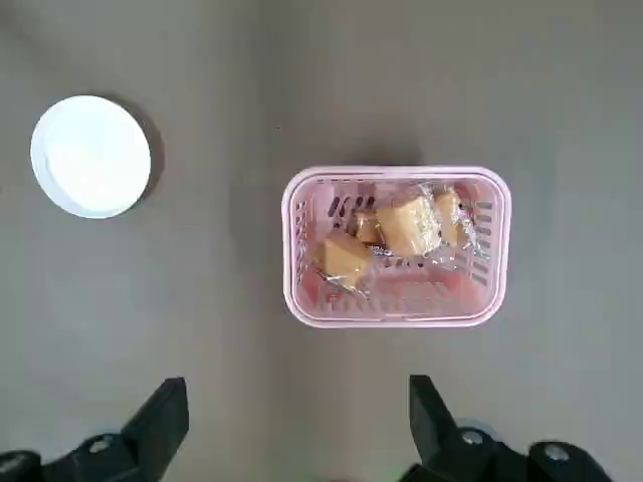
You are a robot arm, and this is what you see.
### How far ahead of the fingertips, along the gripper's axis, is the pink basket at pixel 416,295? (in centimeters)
41.6 cm

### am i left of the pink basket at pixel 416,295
yep

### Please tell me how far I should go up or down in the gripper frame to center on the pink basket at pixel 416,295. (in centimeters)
7.2 cm down

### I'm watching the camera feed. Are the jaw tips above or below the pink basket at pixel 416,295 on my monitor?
below

